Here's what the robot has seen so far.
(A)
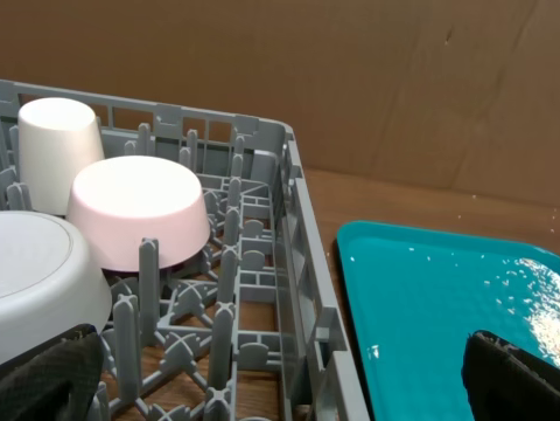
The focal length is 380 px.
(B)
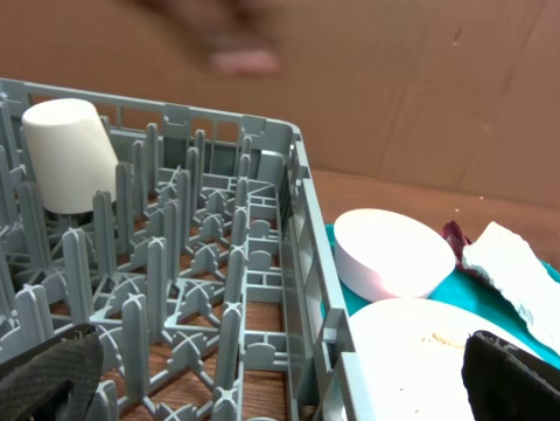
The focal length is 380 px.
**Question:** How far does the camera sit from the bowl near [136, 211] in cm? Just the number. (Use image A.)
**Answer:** 27.4

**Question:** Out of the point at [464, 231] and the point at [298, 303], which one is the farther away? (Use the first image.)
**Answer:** point at [464, 231]

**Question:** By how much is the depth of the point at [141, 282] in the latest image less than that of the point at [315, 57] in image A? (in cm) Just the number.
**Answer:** 23.7

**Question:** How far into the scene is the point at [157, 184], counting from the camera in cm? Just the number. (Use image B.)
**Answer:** 45.7

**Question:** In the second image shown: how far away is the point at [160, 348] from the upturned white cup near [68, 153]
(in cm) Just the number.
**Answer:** 17.9

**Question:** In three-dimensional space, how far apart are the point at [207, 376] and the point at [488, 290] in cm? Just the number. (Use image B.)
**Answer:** 31.5

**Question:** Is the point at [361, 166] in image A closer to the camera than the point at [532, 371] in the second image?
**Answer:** no

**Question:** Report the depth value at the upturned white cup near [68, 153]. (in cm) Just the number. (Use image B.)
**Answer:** 32.0

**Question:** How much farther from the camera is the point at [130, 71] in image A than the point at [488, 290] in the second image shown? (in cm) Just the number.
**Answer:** 16.2

